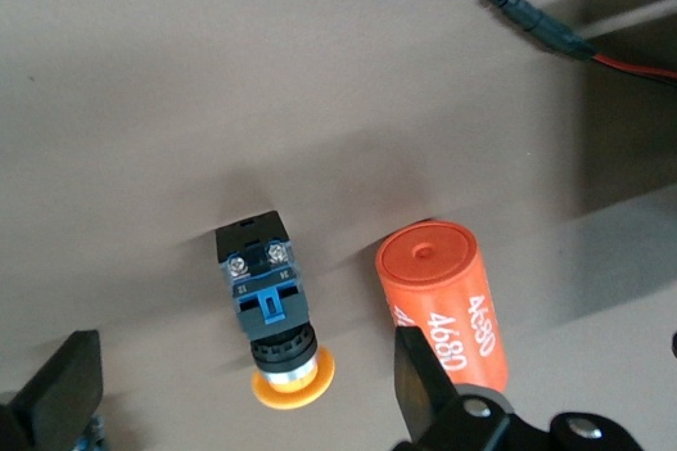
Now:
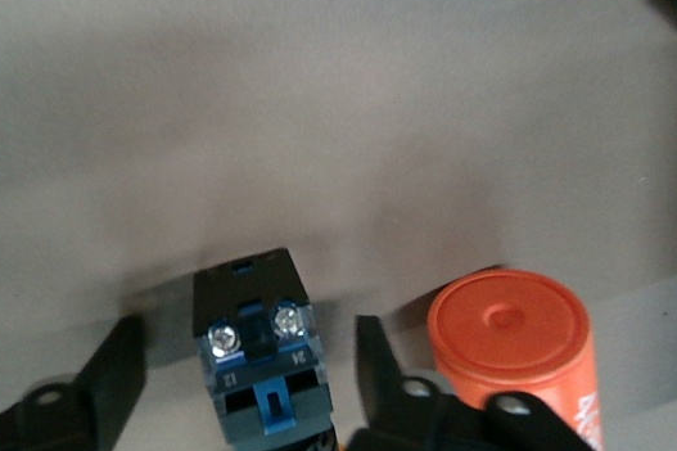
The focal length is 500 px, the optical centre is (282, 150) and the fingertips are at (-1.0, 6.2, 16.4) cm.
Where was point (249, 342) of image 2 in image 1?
[252, 265]
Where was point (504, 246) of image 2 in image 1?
[430, 204]
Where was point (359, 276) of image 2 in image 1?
[327, 228]
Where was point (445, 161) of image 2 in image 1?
[382, 147]
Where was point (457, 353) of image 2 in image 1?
[394, 275]
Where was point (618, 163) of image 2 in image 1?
[509, 143]
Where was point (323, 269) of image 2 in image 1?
[301, 224]
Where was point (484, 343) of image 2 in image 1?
[410, 267]
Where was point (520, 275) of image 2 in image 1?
[439, 224]
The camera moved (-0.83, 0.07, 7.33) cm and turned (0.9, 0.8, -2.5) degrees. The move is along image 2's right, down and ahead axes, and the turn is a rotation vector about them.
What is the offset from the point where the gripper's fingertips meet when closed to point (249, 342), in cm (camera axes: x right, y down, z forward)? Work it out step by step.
In image 1: (252, 265)
Lens distortion: small
Without the rotation = (252, 265) rotated by (-0.9, -0.8, 2.5) degrees = (240, 272)
Disparity in y = 272 - 342 = -70 px
Pixels from centre = 272 - 150 = 122 px
Depth = (focal length * move down - pixels from centre * move ahead) / disparity = (500 * 0.07 - 122 * 7.33) / (-70) = (35 - 894.26) / (-70) = -859.26 / (-70) = 12.3 cm
Right of the camera = (x - centre x) * depth / focal length = (249 - 282) * 12.3 / 500 = -0.8 cm
Down from the camera = (y - centre y) * depth / focal length = (342 - 150) * 12.3 / 500 = 4.7 cm
From the fingertips = (right, down, depth) - fingertips = (-0.8, 4.7, 12.3) - (-1.0, 6.2, 16.4) = (0.2, -1.5, -4.1) cm
Between the fingers? no
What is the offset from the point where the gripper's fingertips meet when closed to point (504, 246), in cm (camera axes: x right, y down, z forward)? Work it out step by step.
In image 1: (430, 204)
Lens distortion: small
Without the rotation = (430, 204) rotated by (-0.9, -0.8, 2.5) degrees = (420, 218)
Disparity in x = 420 - 504 = -84 px
Pixels from centre = 420 - 282 = 138 px
Depth = (focal length * move right - pixels from centre * move ahead) / disparity = (500 * (-0.83) - 138 * 7.33) / (-84) = (-415 - 1011.54) / (-84) = -1426.54 / (-84) = 17.0 cm
Right of the camera = (x - centre x) * depth / focal length = (504 - 282) * 17.0 / 500 = 7.5 cm
Down from the camera = (y - centre y) * depth / focal length = (246 - 150) * 17.0 / 500 = 3.3 cm
From the fingertips = (right, down, depth) - fingertips = (7.5, 3.3, 17.0) - (-1.0, 6.2, 16.4) = (8.5, -2.9, 0.6) cm
Between the fingers? no
